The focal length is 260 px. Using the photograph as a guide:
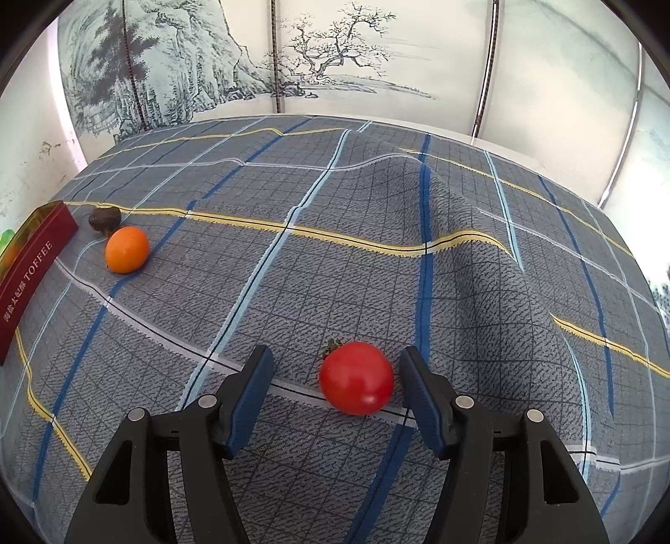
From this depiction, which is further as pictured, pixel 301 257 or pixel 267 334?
pixel 301 257

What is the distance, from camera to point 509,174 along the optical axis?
11.27 inches

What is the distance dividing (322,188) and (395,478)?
22.4 centimetres

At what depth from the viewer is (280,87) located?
0.50 meters

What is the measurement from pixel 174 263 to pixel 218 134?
12.73 inches

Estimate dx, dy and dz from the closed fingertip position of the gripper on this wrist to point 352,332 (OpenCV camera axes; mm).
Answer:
(8, -10, 6)

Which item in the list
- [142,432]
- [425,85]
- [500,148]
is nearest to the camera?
[142,432]

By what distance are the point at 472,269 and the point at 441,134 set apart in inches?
15.16

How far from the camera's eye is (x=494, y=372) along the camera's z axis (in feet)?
0.31

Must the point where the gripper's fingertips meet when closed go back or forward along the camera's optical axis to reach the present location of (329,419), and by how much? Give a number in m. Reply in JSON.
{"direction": "back", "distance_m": 0.023}

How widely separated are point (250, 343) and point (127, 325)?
95 millimetres

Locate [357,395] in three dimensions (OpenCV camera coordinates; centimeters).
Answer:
(0.8, 4.3, 9.2)

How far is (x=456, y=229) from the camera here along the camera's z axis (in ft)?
0.47

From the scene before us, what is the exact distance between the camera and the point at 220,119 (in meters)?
0.44

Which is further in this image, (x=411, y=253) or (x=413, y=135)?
(x=413, y=135)

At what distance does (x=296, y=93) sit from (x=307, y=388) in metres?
0.65

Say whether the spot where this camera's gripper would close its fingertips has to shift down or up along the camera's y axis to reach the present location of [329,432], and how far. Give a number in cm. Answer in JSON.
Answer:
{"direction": "down", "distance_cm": 3.1}

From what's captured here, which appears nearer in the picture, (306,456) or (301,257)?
(306,456)

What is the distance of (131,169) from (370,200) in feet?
1.39

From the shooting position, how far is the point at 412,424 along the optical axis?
10.4 centimetres

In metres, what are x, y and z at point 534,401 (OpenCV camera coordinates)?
(0.081, 0.048, 0.073)

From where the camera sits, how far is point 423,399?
0.08m

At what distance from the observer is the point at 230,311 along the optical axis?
0.14 metres

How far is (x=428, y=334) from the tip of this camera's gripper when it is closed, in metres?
0.05

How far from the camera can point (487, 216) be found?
0.689ft

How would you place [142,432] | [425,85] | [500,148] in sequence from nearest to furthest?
1. [142,432]
2. [500,148]
3. [425,85]

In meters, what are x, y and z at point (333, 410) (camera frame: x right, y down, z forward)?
(-0.001, 0.059, 0.109)
